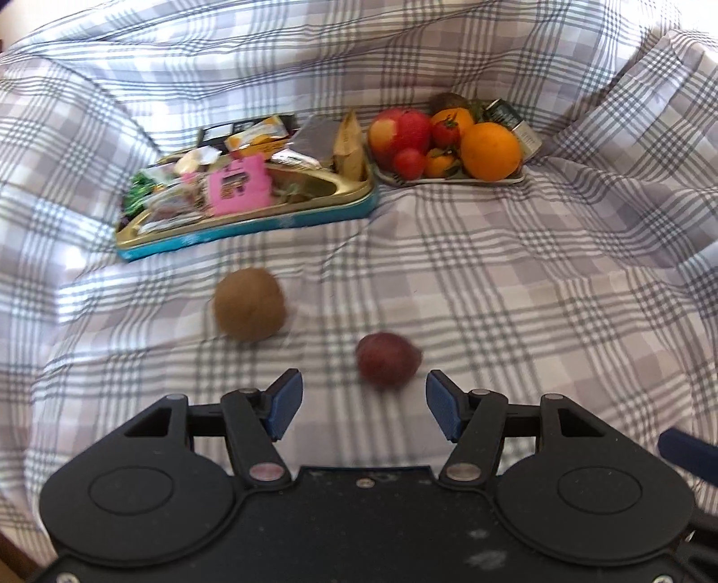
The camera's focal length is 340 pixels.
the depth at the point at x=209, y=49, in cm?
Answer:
Roughly 29.4 cm.
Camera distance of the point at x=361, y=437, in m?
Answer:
Its depth is about 0.193 m.
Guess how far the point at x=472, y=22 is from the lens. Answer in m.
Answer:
Roughly 0.308 m.
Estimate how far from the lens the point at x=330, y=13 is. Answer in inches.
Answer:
The camera is 12.1 in from the point at x=330, y=13.
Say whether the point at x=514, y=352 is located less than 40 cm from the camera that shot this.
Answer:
Yep.
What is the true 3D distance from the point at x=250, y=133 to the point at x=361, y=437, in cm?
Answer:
That's roughly 38.6 cm.
